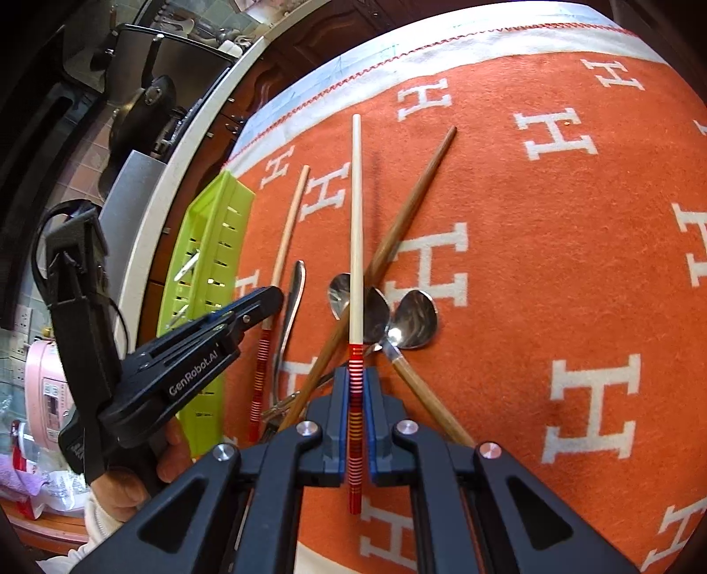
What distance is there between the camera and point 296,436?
0.075 metres

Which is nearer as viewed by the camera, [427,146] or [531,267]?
[531,267]

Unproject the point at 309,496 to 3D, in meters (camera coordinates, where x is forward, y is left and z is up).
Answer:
(0.142, 0.030, -0.126)

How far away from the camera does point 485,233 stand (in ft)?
0.393

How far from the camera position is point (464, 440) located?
100mm

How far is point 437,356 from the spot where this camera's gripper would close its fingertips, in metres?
0.040

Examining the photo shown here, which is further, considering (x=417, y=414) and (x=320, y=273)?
(x=320, y=273)

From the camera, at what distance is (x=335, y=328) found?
151 mm

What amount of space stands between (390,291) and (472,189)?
0.074 m

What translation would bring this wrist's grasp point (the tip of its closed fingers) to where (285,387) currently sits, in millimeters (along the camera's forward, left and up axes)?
(47, 49, -21)

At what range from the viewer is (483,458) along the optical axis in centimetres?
6.2

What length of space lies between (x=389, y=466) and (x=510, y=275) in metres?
0.095

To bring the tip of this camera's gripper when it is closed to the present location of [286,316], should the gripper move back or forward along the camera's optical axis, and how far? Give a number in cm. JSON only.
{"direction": "forward", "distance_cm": 6.0}

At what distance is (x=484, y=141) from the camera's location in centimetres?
12.8

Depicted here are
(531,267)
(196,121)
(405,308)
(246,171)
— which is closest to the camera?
(531,267)

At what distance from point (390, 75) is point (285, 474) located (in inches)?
12.18

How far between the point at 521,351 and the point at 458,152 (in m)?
0.120

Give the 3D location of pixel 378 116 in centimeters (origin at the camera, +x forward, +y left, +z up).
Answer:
(18.8, -2.0, 15.9)

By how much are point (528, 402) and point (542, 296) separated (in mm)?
46

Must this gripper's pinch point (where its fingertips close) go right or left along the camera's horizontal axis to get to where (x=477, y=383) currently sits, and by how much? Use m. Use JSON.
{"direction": "right", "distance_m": 0.053}

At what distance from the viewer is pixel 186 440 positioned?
0.130 meters

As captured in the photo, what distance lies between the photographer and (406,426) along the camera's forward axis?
3.13 inches

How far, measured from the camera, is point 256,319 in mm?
173

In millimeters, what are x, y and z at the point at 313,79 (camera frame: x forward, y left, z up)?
(309, 63, 350)

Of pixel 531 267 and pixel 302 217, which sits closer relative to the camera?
pixel 531 267

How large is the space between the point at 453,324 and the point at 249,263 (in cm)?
19.6

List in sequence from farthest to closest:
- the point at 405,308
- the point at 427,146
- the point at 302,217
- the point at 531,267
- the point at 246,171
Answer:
the point at 246,171 → the point at 302,217 → the point at 427,146 → the point at 405,308 → the point at 531,267
